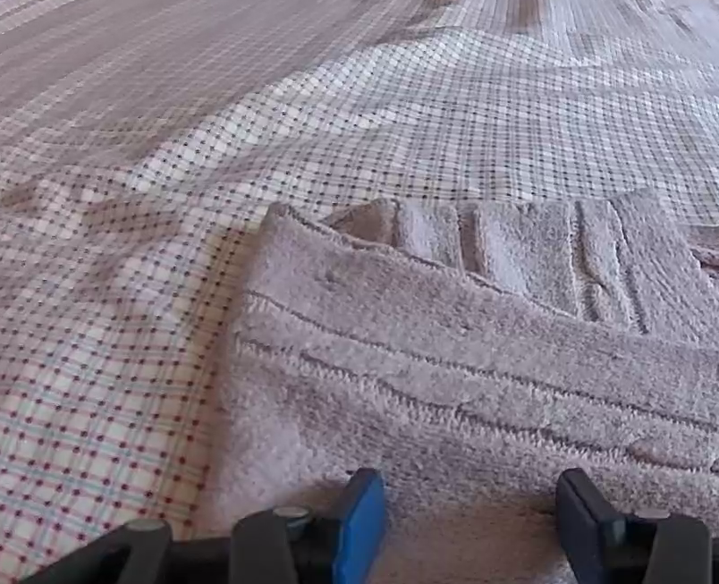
What distance separates the spot at pixel (389, 278) from the camera? Give it in inches. -> about 9.2 in
As seen in the photo, which lies farther from the camera: the spot at pixel (122, 317) or the spot at pixel (277, 398)? -> the spot at pixel (122, 317)
Find out if the spot at pixel (78, 40) is farther than 10 in from the camera
Answer yes or no. -> yes
Who's closer to the camera, the spot at pixel (364, 335) or the spot at pixel (50, 469)? -> the spot at pixel (50, 469)
How far is the spot at pixel (502, 228) from me, looking through this camera? Give it in inches. -> about 10.5 in
